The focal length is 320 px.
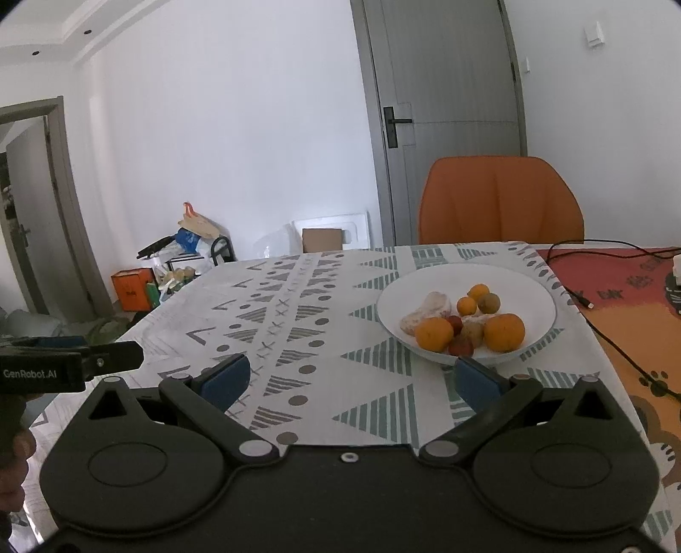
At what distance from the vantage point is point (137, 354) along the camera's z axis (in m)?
0.17

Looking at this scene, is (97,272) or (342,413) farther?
(97,272)

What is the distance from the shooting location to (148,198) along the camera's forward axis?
1.93 m

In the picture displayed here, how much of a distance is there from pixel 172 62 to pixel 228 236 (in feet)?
4.31

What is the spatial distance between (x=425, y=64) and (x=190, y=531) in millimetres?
1834

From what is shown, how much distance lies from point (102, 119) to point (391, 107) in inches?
87.37

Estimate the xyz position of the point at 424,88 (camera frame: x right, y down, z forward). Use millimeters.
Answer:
(393, -1019, 1427)

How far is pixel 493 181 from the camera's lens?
776mm

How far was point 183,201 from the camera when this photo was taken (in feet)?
6.26

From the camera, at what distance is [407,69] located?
4.575 feet

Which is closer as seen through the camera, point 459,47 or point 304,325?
point 304,325

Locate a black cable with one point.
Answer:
(634, 365)

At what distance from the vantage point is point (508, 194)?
767 mm

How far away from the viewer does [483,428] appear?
0.06 metres

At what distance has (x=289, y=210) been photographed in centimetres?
183.6

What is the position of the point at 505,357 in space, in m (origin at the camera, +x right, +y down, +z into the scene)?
(0.136, 0.067, 0.250)

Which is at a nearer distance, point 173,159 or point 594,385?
point 594,385

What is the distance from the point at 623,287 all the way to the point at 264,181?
1809mm
